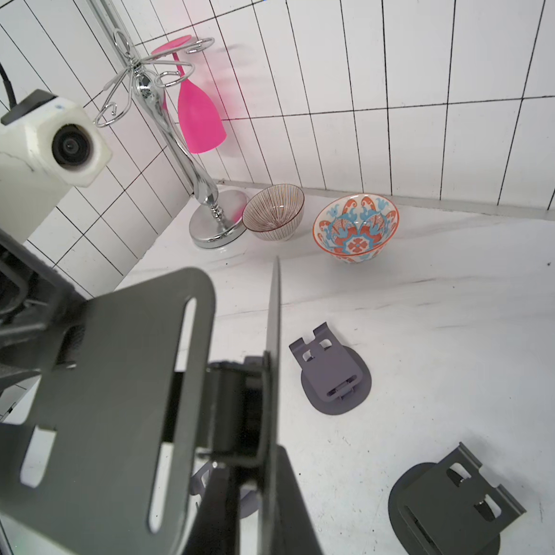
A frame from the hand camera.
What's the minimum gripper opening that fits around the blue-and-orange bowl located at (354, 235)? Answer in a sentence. Width-wise, the blue-and-orange bowl located at (354, 235) comes in at 11.0 cm.
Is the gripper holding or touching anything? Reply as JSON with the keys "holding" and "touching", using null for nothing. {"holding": null, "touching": null}
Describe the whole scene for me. A gripper reaches over a white, faintly veined countertop in front of a white tiled wall with dark grout lines. Two patterned bowls sit near the wall beside a chrome stand with a bright pink glass hanging from it. Some dark, flat pieces with rounded ends and cut-out slots lie on the counter nearer the camera.
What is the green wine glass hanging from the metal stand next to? The hanging glass is pink, not green; it's by the tiled wall.
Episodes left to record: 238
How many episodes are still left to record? 238 episodes
